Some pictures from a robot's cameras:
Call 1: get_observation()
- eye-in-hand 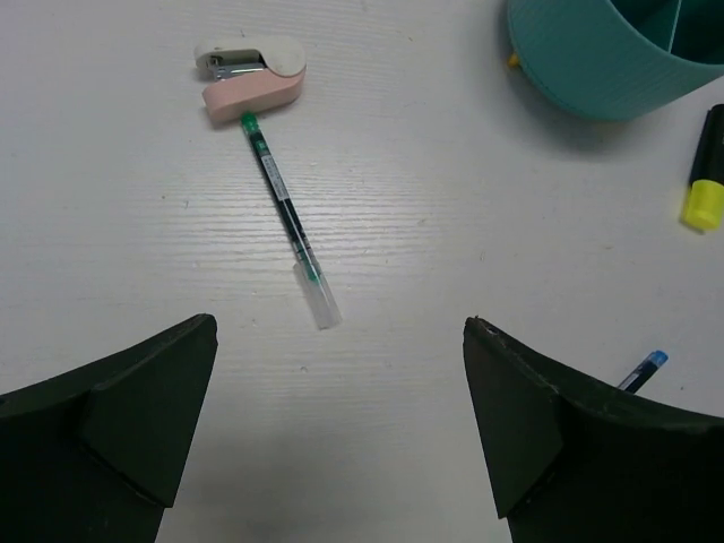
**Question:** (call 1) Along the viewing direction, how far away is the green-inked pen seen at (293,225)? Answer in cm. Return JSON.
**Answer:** {"result_cm": 27.5}

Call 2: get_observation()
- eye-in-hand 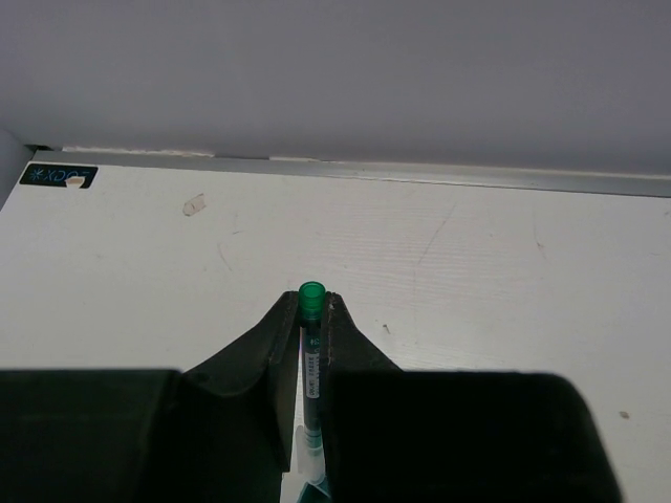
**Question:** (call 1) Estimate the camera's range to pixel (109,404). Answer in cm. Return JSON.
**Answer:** {"result_cm": 8.6}

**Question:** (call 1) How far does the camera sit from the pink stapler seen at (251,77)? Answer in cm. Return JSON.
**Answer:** {"result_cm": 26.5}

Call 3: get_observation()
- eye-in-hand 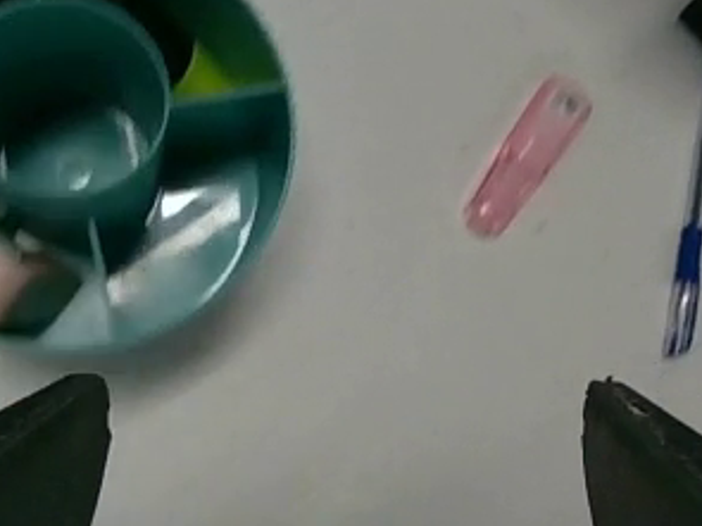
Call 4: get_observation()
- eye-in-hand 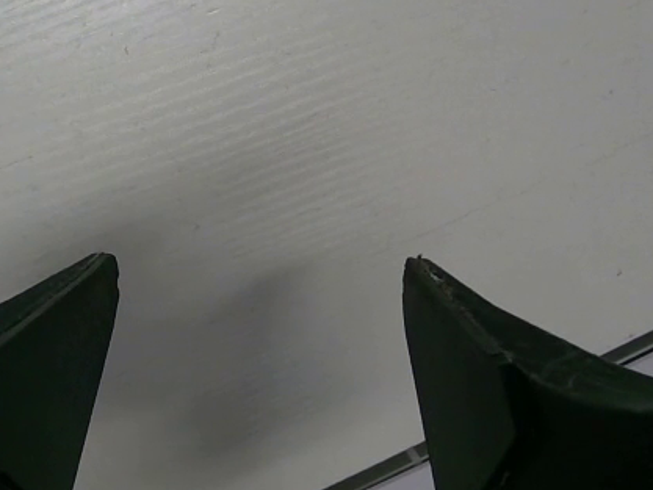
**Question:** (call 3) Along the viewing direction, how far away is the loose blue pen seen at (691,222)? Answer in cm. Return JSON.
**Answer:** {"result_cm": 45.6}

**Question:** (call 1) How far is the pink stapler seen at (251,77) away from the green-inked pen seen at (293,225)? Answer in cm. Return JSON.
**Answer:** {"result_cm": 9.2}

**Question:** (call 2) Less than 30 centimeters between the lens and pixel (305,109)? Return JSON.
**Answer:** {"result": false}

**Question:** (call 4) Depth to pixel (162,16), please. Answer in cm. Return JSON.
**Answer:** {"result_cm": 20.1}

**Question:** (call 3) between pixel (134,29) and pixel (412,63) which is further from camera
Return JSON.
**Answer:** {"result": "pixel (412,63)"}

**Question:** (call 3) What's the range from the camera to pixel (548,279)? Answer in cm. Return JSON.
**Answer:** {"result_cm": 43.7}

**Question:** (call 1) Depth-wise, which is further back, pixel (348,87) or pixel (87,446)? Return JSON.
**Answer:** {"result": "pixel (348,87)"}

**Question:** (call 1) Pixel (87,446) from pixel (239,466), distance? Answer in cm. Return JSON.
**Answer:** {"result_cm": 20.1}

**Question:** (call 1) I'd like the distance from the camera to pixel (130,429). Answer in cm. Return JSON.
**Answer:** {"result_cm": 9.4}

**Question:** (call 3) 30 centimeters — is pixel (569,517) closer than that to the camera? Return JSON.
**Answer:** {"result": false}

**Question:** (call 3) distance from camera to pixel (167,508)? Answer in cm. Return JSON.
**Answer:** {"result_cm": 38.0}

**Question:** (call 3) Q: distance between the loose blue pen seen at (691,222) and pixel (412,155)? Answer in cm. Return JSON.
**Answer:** {"result_cm": 14.5}

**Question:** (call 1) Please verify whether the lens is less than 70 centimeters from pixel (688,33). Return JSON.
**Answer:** {"result": true}

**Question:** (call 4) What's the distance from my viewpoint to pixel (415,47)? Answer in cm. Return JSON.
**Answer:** {"result_cm": 23.0}

